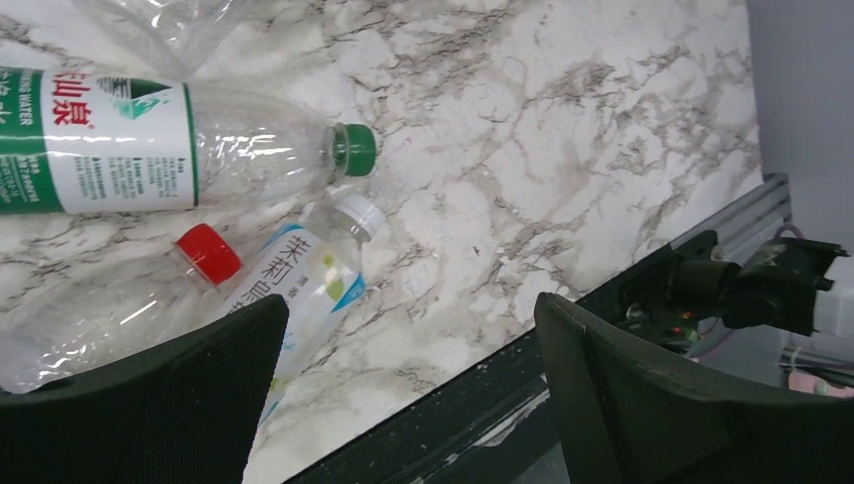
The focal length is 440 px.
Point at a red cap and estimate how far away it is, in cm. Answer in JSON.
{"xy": [202, 246], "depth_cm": 22.2}
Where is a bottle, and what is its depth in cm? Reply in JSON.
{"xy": [120, 143], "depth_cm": 18.4}
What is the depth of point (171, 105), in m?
0.196
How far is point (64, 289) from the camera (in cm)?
22.7
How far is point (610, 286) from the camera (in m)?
0.463
